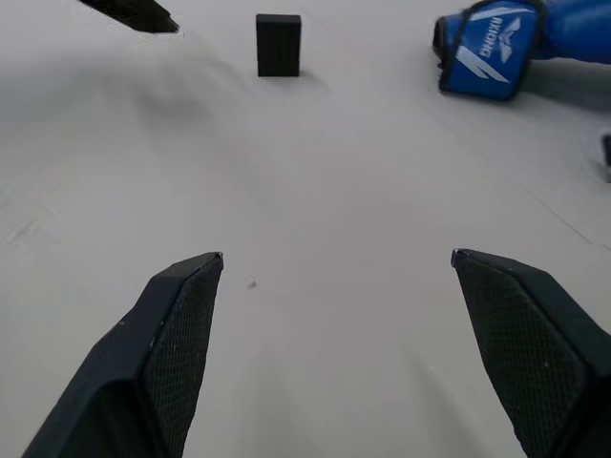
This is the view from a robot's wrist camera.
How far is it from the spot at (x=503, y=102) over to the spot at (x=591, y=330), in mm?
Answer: About 377mm
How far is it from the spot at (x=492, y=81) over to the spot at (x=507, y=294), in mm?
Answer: About 354mm
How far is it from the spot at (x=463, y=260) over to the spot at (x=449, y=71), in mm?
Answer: About 332mm
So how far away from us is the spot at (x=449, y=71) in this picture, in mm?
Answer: About 368mm
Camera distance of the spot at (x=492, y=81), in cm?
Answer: About 36.0cm
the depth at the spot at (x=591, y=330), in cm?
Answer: About 6.2cm
